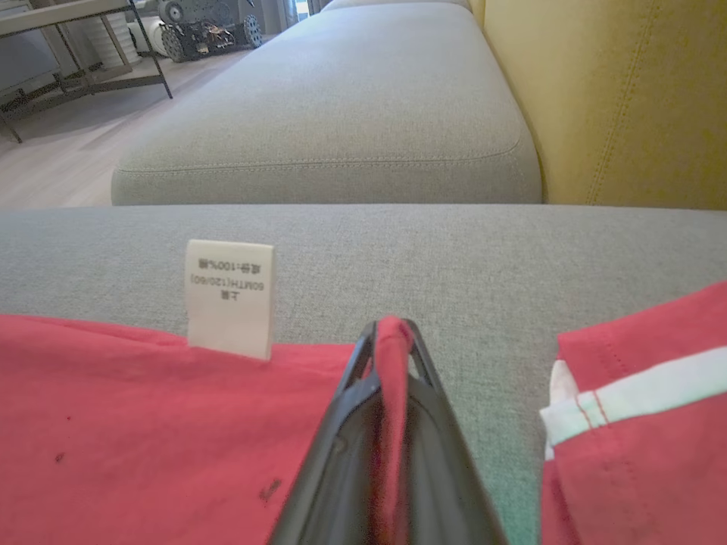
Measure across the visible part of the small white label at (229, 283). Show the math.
Real size ≈ 3.2 cm
Edges: (226, 352), (231, 242)
Size in pixels = √((231 - 226)² + (352 - 242)²) = 110 px
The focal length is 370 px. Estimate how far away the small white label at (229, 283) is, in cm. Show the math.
Depth = focal length × real size / size in pixels = 370 × 3.2 / 110 = 10.8 cm
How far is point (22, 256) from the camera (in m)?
0.25
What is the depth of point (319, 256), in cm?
21.7
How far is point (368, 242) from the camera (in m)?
0.23
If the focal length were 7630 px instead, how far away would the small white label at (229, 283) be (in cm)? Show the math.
Depth = focal length × real size / size in pixels = 7630 × 3.2 / 110 = 222.0 cm
